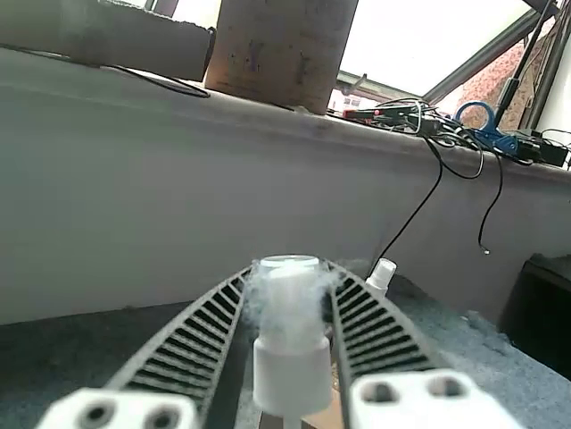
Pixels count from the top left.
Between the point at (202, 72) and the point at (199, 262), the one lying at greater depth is the point at (199, 262).
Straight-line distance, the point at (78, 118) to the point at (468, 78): 1665 mm.
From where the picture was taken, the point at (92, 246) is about 429 mm away.
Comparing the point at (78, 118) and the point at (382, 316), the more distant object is the point at (78, 118).
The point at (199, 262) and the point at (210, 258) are 15 mm apart.
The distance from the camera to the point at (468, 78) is 1666 mm.
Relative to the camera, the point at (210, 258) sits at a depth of 521 mm.
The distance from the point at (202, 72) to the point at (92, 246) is 217 mm.
